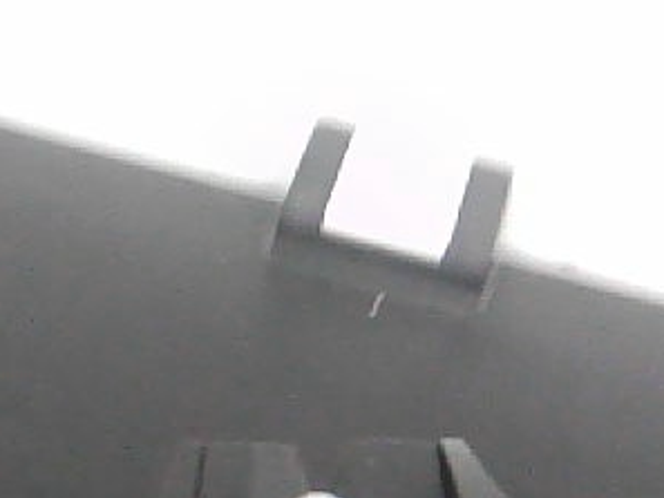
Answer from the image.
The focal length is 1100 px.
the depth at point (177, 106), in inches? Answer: approximately 32.1 in
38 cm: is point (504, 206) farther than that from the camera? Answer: yes
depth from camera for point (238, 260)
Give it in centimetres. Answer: approximately 72.9 cm
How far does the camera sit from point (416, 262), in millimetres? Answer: approximately 735 mm
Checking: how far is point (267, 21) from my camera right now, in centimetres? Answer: approximately 77.2 cm
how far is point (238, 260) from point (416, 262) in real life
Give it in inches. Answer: approximately 4.7 in
